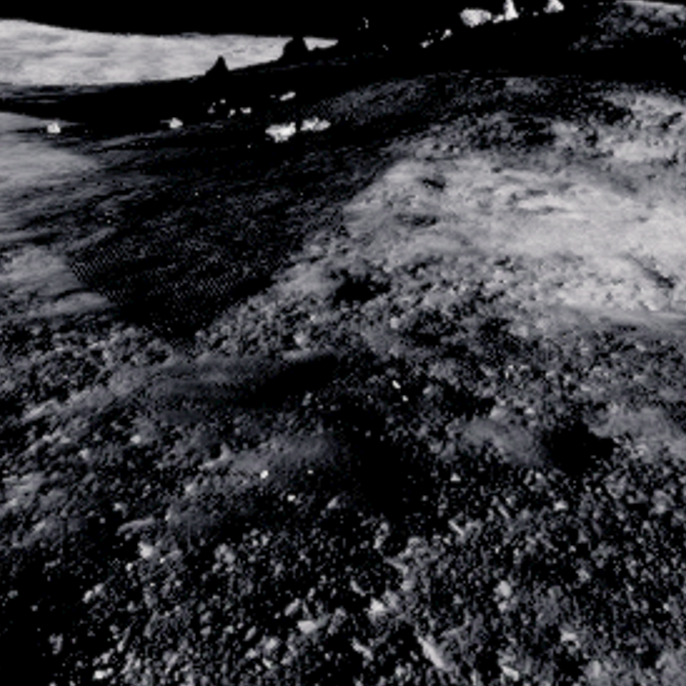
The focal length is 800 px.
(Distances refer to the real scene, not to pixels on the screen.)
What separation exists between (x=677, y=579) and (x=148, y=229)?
9.21m

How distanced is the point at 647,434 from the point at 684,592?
5.67 feet

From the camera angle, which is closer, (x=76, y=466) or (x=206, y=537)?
(x=206, y=537)

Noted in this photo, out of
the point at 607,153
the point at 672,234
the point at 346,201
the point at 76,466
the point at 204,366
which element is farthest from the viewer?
the point at 607,153

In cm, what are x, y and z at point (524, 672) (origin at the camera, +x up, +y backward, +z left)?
(-114, -287, -59)

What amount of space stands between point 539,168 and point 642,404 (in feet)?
38.5

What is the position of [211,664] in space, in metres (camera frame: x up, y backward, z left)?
(-1.15, -2.77, 0.48)

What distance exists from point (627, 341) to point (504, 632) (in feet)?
14.4

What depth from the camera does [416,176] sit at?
556 inches

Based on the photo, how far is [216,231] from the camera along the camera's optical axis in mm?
10734

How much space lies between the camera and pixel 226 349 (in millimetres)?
6501

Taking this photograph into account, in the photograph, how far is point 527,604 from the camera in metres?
3.27

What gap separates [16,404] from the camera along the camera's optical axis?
5.13 metres

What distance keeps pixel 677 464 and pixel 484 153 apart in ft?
44.0

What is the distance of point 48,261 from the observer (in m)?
9.69

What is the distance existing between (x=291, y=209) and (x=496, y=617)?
9199 mm

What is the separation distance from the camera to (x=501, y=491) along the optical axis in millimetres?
4219

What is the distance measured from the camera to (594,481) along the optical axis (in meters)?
4.39

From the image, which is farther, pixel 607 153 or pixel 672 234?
pixel 607 153

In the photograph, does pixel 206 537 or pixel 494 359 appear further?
pixel 494 359

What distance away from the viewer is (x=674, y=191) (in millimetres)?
15827

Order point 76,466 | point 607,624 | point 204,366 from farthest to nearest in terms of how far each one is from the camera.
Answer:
1. point 204,366
2. point 76,466
3. point 607,624

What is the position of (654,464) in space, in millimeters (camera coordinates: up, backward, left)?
(-660, -4642, -1594)
